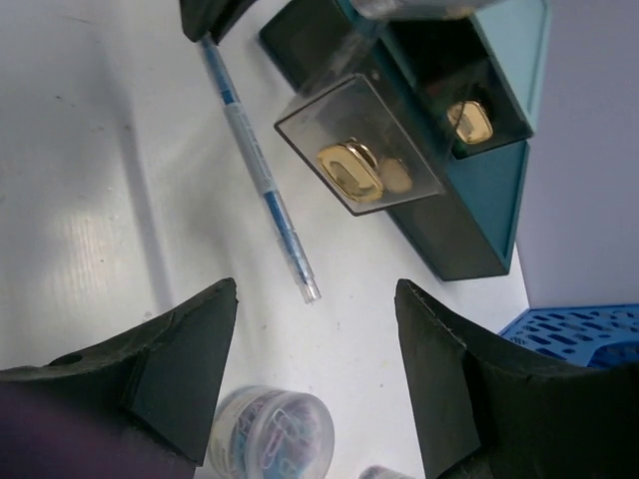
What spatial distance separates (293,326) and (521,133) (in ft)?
0.801

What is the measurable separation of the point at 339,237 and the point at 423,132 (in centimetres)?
11.7

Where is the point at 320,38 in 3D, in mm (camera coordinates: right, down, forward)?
(-5, -157, 307)

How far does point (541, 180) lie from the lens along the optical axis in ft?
2.082

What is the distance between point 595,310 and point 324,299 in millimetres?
471

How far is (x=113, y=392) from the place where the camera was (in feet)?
0.217

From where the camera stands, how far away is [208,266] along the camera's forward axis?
0.862 ft

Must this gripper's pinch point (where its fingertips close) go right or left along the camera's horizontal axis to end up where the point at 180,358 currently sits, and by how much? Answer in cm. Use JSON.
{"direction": "left", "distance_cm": 3.0}

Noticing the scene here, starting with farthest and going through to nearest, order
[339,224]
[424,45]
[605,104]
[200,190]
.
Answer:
[605,104] > [339,224] > [424,45] > [200,190]

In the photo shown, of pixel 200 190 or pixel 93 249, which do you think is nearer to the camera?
pixel 93 249

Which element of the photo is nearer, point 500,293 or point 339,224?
point 339,224

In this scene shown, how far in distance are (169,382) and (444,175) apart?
312mm

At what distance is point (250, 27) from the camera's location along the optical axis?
32.7 cm

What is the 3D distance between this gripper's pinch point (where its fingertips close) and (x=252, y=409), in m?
0.120

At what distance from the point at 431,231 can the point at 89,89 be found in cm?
32.0

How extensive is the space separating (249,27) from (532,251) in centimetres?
56.2

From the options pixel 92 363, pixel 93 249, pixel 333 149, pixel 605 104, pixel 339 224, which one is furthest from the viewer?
pixel 605 104

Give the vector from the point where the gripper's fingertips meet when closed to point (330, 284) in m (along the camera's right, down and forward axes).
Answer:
(0.009, 0.023, 0.191)

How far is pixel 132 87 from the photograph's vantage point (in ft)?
0.813

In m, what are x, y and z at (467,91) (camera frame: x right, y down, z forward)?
(0.113, -0.118, 0.315)

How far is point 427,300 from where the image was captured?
0.116 m

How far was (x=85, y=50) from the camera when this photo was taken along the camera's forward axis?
9.12 inches

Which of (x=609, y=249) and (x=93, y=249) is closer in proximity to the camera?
(x=93, y=249)

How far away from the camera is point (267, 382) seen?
0.278 metres

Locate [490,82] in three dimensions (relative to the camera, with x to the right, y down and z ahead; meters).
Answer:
(0.127, -0.121, 0.302)

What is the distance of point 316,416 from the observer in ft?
0.794

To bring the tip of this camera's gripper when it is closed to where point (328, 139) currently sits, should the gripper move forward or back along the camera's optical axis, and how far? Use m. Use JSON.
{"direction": "forward", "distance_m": 0.052}
